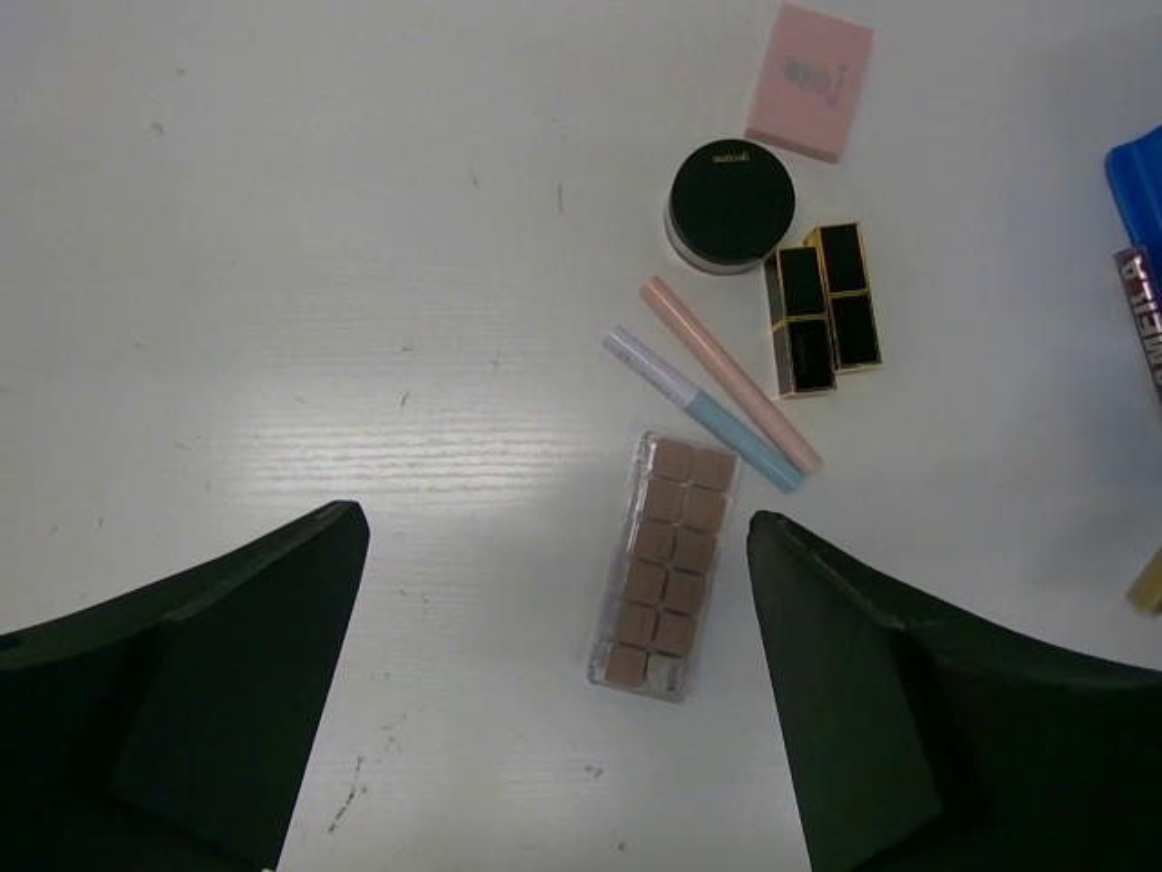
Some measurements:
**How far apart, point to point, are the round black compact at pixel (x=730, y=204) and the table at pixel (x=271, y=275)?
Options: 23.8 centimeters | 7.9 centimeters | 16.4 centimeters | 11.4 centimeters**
23.8 centimeters

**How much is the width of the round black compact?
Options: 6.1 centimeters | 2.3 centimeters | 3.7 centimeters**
6.1 centimeters

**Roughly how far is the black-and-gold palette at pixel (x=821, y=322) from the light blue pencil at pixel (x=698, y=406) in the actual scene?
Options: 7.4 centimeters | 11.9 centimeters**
7.4 centimeters

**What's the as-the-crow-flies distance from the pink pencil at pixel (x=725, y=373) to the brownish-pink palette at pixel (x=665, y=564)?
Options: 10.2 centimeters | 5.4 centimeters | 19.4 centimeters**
10.2 centimeters

